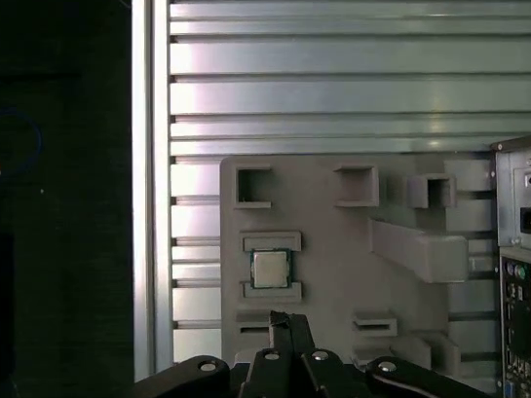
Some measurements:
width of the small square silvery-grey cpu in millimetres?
36 millimetres
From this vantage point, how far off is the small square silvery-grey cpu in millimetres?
354 millimetres
